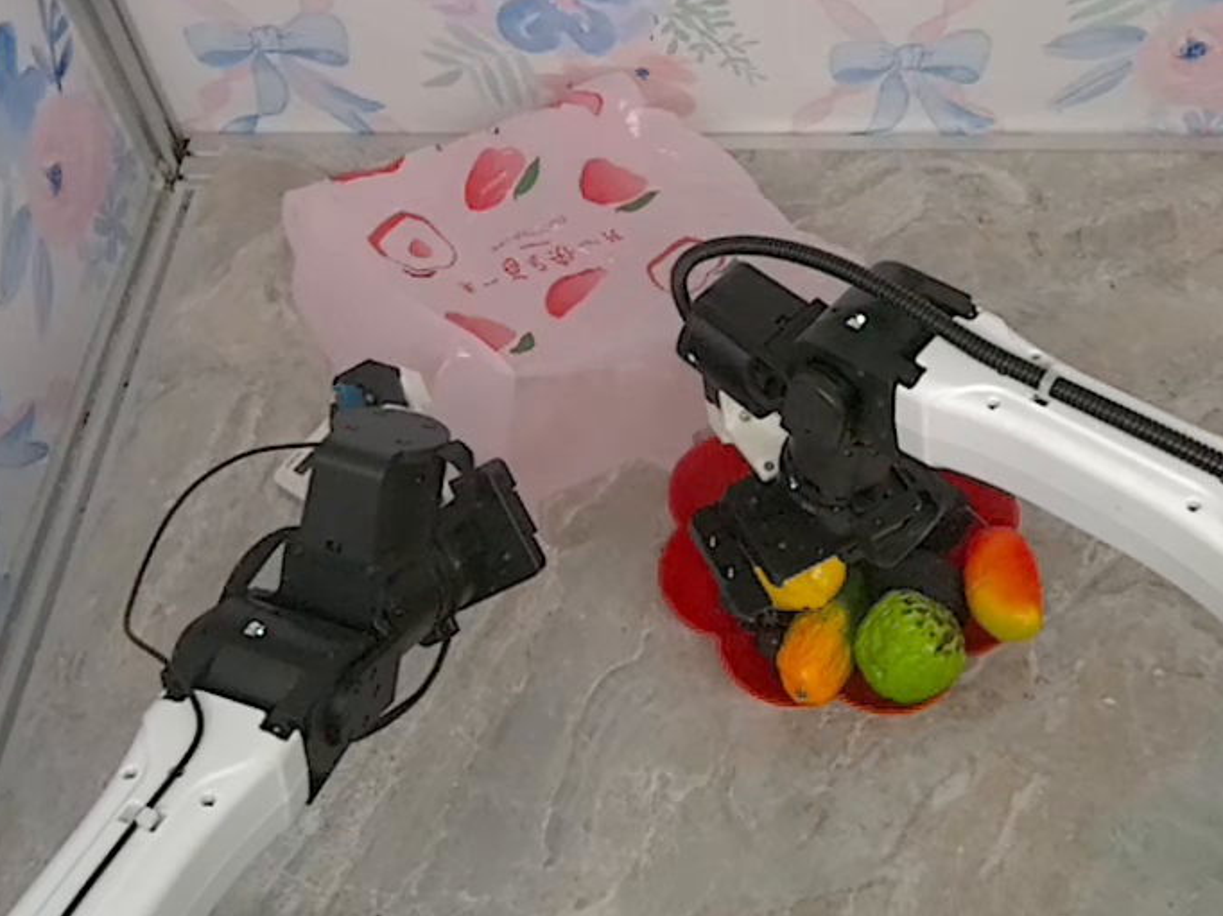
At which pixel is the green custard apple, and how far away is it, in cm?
(911, 651), 82.9 cm
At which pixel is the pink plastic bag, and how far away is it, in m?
(522, 271), 0.980 m
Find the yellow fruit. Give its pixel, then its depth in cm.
(818, 585), 86.1 cm
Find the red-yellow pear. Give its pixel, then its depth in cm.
(1006, 588), 87.5 cm
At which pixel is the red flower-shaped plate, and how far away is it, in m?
(691, 594), 0.919 m
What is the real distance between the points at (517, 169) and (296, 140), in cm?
33.7
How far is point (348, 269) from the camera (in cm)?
96.4
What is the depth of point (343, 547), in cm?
61.5
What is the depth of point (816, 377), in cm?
62.5
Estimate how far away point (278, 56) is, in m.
1.21
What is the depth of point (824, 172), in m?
1.23
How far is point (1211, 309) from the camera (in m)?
1.14
